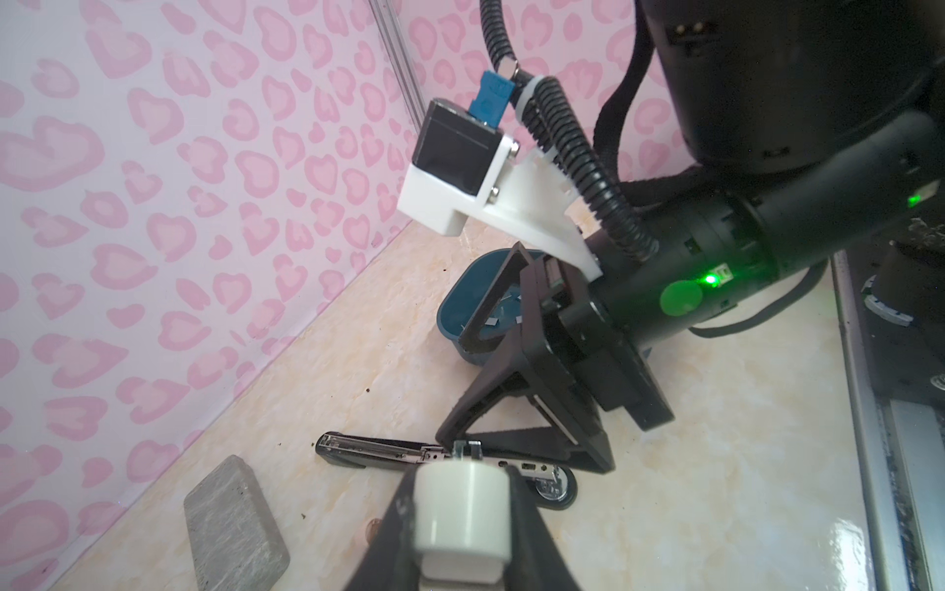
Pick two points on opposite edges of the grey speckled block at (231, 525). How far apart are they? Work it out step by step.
Physical span ≈ 9.3 cm
Opposite edges: (188, 533), (273, 519)
Span in pixels = sqrt((273 - 188)^2 + (533 - 519)^2) = 86 px
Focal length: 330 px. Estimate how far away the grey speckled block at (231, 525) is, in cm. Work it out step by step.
Distance = focal length * physical span / span in pixels = 330 * 9.3 / 86 = 35.7 cm
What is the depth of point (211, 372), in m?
0.55
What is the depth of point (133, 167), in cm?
45.1
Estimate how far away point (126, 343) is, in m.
0.46
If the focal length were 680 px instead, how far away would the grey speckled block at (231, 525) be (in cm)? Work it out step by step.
Distance = focal length * physical span / span in pixels = 680 * 9.3 / 86 = 73.5 cm
